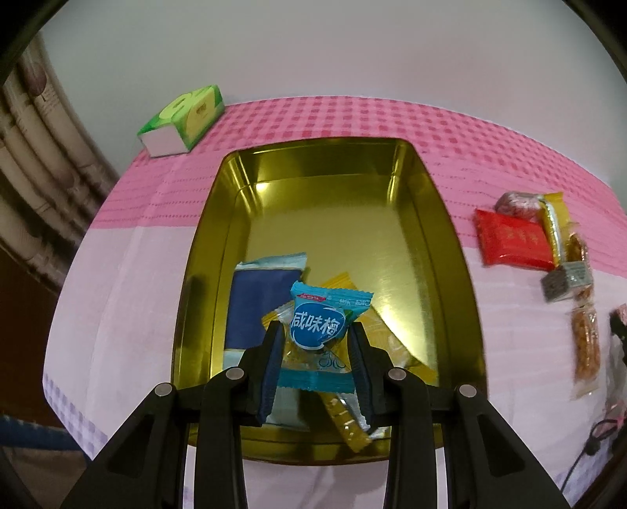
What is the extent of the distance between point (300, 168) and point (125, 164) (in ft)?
2.175

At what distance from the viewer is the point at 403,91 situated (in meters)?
0.306

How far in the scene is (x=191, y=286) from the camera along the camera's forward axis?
140 mm

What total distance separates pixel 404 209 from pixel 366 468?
0.687 feet

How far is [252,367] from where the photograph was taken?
0.081 meters

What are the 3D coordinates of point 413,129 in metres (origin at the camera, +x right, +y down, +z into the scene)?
(0.137, -0.185, 0.272)

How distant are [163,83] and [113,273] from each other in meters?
0.398

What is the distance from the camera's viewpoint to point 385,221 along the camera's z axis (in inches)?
7.89

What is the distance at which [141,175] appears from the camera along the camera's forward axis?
290 millimetres

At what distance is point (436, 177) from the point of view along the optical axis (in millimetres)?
225

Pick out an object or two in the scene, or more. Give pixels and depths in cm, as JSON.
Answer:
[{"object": "yellow packet", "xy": [396, 349], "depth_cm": 13.3}, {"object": "dark blue packet", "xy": [257, 304], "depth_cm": 15.7}, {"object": "blue candy packet", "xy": [319, 327], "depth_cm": 10.5}, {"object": "green tissue pack", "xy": [182, 118], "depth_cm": 25.7}, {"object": "open gold tin", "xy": [447, 239], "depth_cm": 14.4}]

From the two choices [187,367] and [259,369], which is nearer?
[259,369]

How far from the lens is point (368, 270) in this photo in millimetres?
180

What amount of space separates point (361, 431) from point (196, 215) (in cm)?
24.0

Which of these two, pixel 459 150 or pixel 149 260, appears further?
pixel 459 150

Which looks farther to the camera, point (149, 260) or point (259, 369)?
point (149, 260)

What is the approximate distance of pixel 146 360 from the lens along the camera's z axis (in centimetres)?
15.7

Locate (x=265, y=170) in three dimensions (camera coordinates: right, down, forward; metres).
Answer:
(-0.047, -0.092, 0.219)
